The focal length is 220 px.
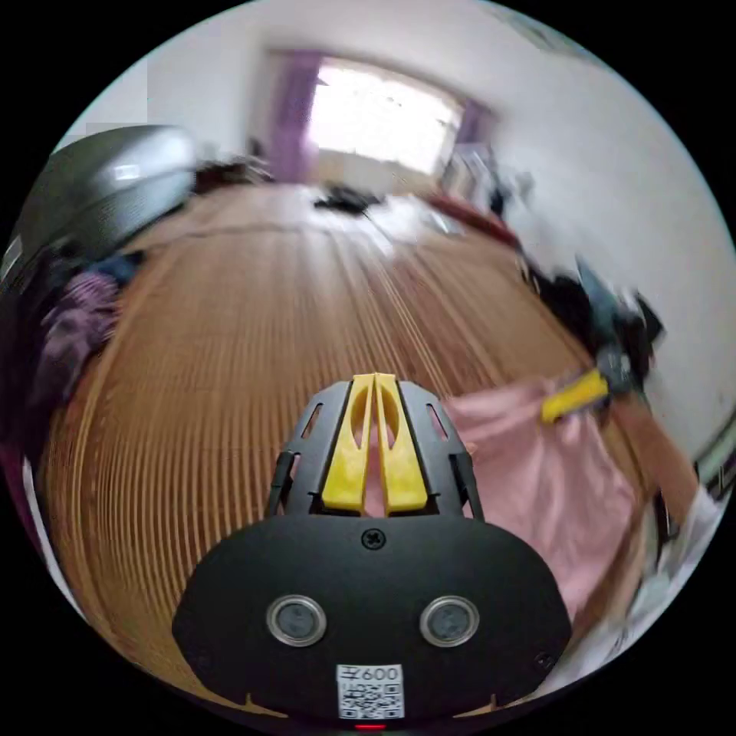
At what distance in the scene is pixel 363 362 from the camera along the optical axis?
0.319 m
